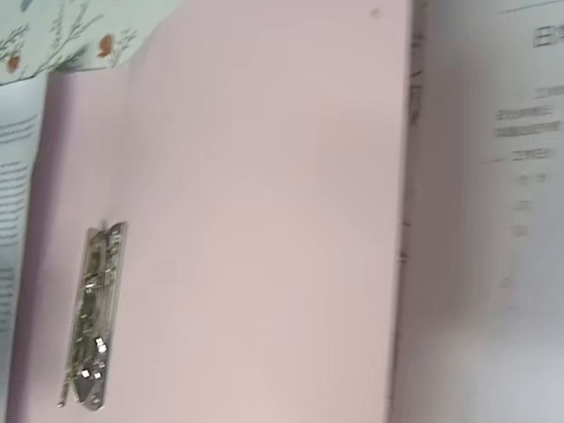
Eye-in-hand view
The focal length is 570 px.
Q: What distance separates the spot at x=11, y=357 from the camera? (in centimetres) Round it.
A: 37 cm
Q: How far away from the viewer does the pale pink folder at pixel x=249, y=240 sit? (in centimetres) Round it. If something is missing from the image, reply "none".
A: 26 cm
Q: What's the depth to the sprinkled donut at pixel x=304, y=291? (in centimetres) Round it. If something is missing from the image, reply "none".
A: none
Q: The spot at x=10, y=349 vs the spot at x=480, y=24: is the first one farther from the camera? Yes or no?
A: yes
